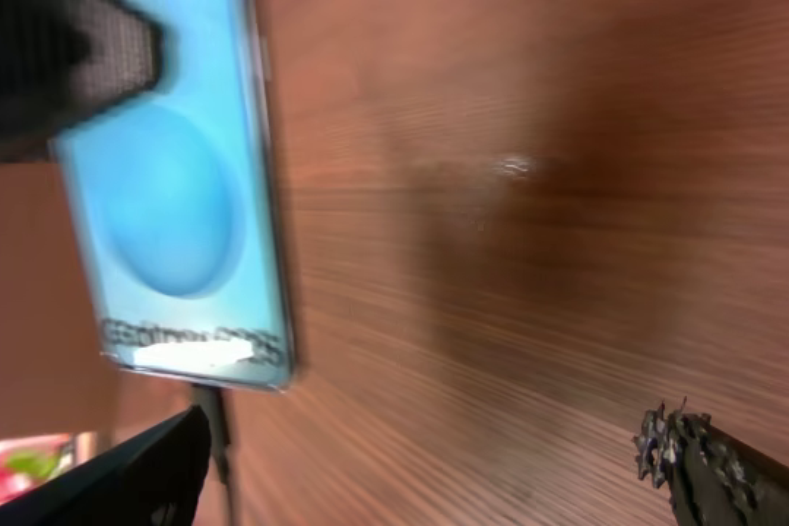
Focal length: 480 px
In the pointing direction, the distance still to close between the jaws and the phone is 46 mm.
From the hand camera's perspective, the phone is offset from the gripper centerline by 45 mm up.
To line up with the phone, the gripper must shift left.
